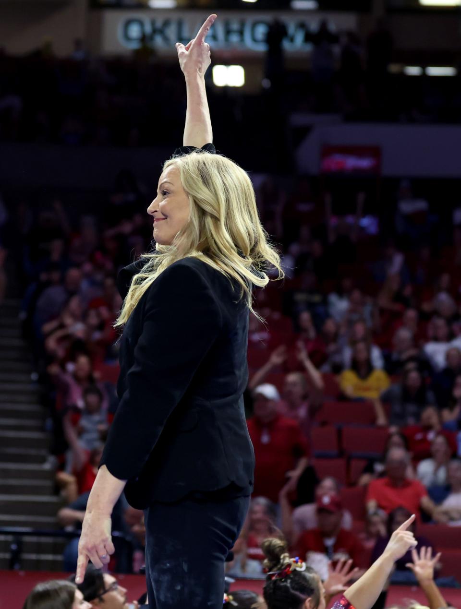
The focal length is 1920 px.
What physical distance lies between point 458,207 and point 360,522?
48.8ft

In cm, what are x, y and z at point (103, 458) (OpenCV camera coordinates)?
(-25, 31, 384)

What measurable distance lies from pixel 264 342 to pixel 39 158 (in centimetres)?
905

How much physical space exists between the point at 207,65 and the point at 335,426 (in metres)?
9.37

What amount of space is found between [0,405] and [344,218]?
8.75 m

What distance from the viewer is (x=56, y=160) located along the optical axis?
25.9 m

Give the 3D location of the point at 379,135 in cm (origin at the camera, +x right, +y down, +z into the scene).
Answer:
(208, -235, 2669)

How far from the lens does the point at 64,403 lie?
1514 centimetres

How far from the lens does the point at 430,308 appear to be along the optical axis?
19547 millimetres

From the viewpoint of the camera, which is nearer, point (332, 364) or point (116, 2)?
point (332, 364)

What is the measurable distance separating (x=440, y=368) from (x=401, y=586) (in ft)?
23.8

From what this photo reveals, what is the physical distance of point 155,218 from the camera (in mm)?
4344

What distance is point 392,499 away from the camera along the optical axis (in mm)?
12203

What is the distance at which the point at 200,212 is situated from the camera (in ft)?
13.6

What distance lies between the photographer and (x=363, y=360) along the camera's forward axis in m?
16.3

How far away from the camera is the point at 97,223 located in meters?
24.1

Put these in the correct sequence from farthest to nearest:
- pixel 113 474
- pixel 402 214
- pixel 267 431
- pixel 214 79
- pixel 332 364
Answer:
pixel 214 79 > pixel 402 214 > pixel 332 364 > pixel 267 431 > pixel 113 474

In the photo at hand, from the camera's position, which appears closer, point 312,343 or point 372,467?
point 372,467

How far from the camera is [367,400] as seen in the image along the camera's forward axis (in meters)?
15.7

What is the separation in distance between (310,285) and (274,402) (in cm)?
699

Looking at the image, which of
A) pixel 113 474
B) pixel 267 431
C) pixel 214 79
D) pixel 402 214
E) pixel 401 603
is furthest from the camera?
pixel 214 79

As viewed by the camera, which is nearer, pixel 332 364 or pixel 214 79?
pixel 332 364

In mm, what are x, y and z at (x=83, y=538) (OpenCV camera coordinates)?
(-289, 460, 3768)
